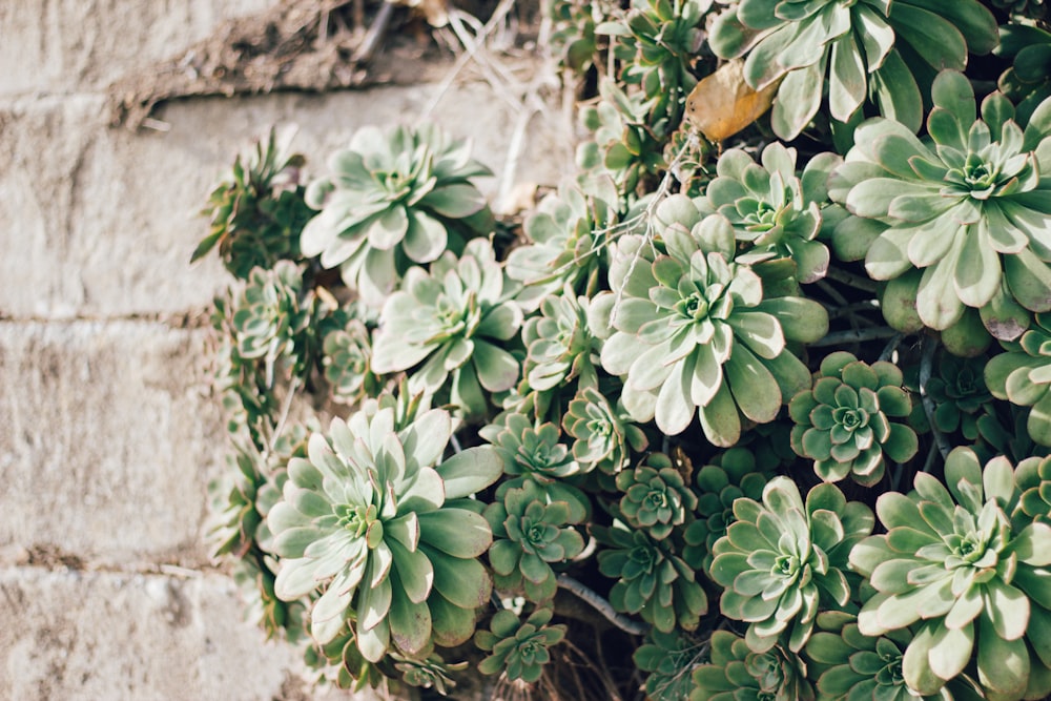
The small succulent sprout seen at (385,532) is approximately 145 mm in width.
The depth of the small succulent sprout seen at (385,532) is 746 mm.
